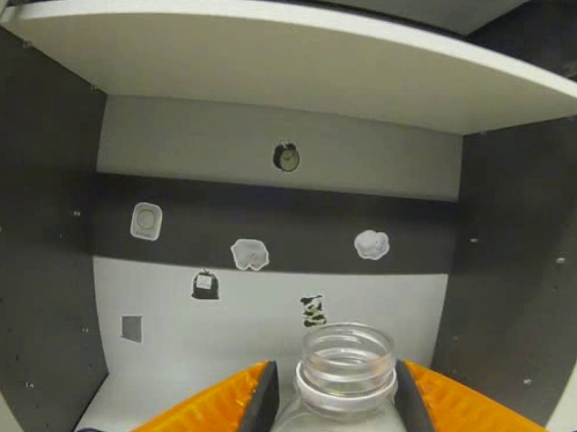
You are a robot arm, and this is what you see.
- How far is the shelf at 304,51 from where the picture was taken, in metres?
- Roughly 0.240 m from the viewpoint.
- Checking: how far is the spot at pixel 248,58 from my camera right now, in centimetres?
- It's roughly 26.4 cm from the lens.
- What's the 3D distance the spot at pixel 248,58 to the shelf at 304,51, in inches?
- ~2.0 in
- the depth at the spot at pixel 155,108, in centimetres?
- Estimated at 41.6 cm.
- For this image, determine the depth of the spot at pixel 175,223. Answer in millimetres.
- That's 435 mm.
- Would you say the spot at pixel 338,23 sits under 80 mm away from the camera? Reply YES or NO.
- NO
